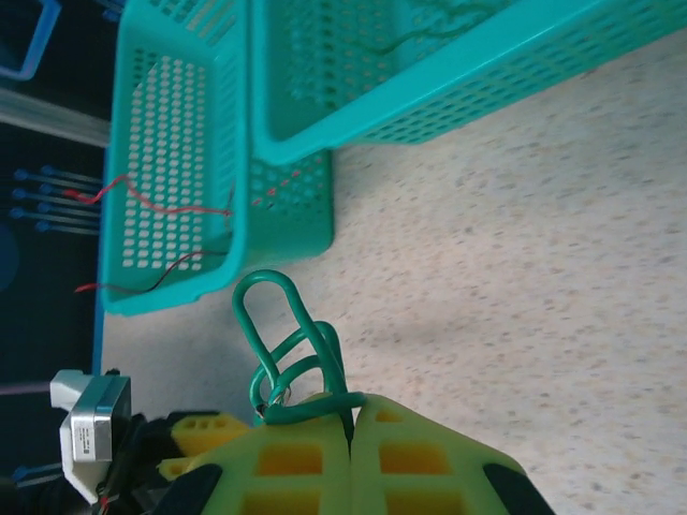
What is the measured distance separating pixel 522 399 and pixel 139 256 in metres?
0.376

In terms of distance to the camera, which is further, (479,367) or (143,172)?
(143,172)

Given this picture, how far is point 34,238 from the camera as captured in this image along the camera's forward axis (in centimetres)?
76.5

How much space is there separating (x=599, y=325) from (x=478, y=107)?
0.128 meters

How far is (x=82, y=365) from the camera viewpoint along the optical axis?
2.563ft

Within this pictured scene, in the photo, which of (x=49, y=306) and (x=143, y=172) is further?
(x=49, y=306)

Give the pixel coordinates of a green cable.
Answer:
(291, 343)

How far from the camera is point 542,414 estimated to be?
0.214 meters

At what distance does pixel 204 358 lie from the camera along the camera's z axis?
467mm

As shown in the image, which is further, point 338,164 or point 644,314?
point 338,164

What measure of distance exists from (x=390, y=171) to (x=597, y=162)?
0.134 meters

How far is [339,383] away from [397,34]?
286 millimetres

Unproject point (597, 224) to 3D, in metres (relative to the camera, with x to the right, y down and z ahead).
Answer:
(0.124, -0.018, 0.205)

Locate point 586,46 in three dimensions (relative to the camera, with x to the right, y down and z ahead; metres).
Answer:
(0.102, -0.091, 0.176)

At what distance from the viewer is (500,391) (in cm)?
23.0

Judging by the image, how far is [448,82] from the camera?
0.489ft

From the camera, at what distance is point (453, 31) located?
0.269m

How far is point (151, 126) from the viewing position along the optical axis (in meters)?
0.460
